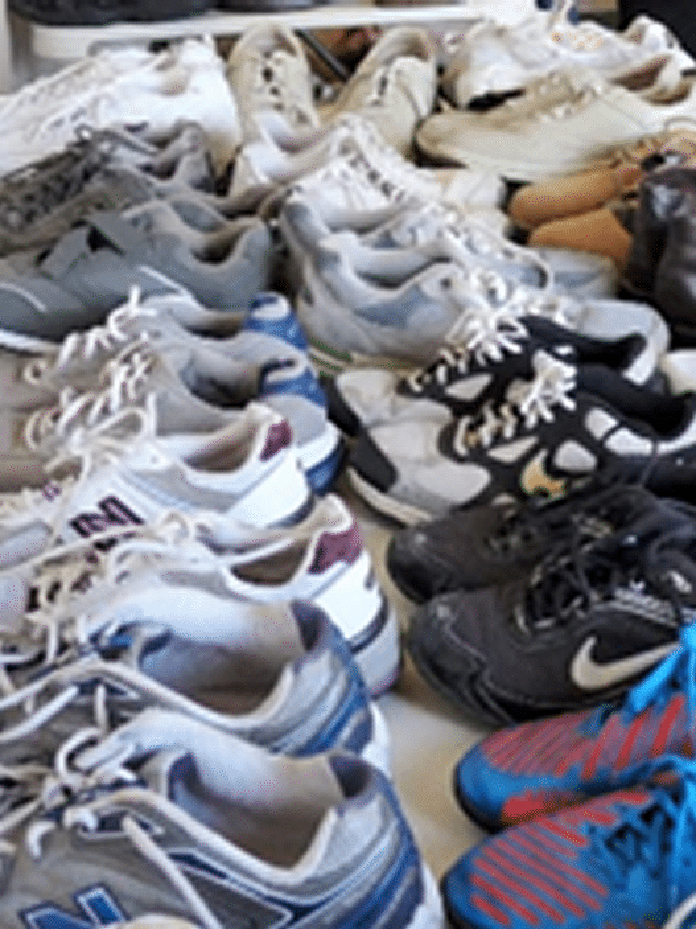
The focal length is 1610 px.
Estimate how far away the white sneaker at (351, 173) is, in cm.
145.4
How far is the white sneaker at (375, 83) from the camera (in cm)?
173.1
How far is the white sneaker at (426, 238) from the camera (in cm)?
127.8
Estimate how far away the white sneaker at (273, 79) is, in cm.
172.5
